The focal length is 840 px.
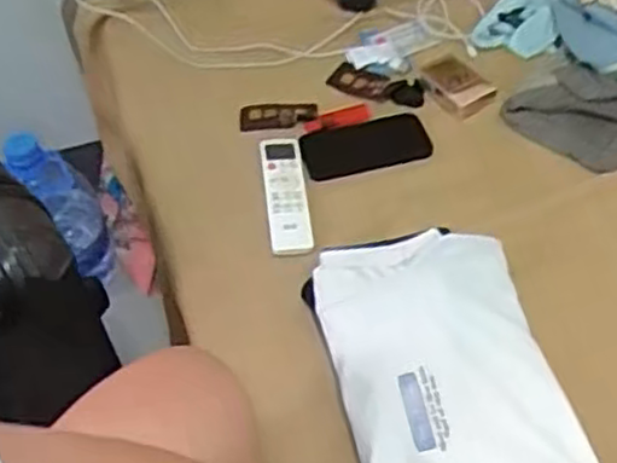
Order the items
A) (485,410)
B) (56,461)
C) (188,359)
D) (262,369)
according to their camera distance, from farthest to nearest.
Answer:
(262,369)
(485,410)
(188,359)
(56,461)

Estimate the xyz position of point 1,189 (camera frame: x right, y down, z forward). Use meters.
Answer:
(-0.290, -0.039, 0.810)

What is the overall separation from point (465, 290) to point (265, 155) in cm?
30.2

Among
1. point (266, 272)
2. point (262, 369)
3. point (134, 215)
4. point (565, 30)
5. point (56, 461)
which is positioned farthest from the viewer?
point (134, 215)

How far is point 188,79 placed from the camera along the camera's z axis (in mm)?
1045

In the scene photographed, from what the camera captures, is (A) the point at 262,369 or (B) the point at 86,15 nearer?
(A) the point at 262,369

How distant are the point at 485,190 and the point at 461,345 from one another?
0.686 ft

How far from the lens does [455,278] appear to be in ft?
2.566

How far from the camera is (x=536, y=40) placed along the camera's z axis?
40.76 inches

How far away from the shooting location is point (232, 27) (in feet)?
3.608

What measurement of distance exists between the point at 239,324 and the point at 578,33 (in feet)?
1.779

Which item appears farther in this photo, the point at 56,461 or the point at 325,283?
the point at 325,283

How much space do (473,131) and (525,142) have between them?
0.194 ft

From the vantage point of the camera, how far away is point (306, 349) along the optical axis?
0.778m

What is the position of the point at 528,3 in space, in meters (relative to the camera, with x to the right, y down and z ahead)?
(0.271, -0.280, 1.042)

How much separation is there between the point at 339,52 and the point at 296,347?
0.435 m

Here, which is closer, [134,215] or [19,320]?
[19,320]

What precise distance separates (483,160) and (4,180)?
19.32 inches

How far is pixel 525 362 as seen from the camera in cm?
73.8

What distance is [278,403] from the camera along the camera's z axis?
739mm

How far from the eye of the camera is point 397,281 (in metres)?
0.775

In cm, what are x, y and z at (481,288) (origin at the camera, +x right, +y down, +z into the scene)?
(16.2, 5.3, 77.7)

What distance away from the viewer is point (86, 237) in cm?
131.3
